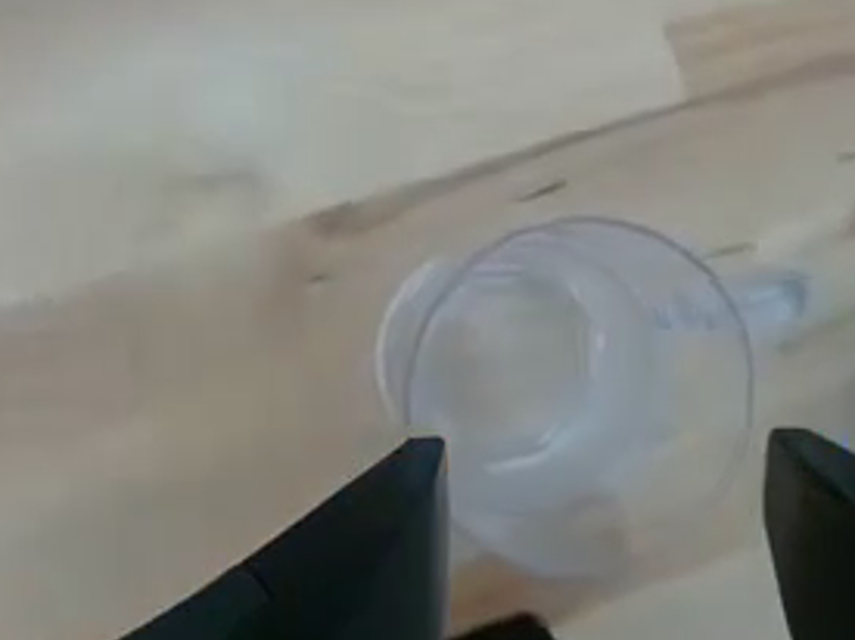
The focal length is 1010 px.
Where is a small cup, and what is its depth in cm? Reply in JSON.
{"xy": [564, 368], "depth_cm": 28.6}
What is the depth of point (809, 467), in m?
0.095
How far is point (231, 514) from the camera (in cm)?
26.6
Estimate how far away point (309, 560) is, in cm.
7.5
